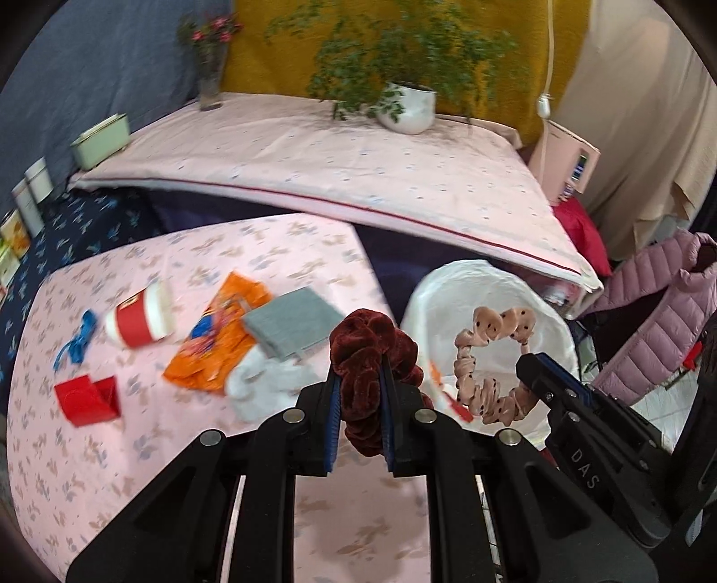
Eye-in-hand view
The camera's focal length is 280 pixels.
The distance between the lens and the point at [412, 230] is 41.0 cm.
A string stretched from the point at [555, 109] to the point at [199, 265] would measure 103.0 cm.
A string stretched from the point at [412, 230] to the point at [480, 319] would measure 27.5 cm.
The estimated depth of the point at [199, 265] from the camera is 33.2 cm.
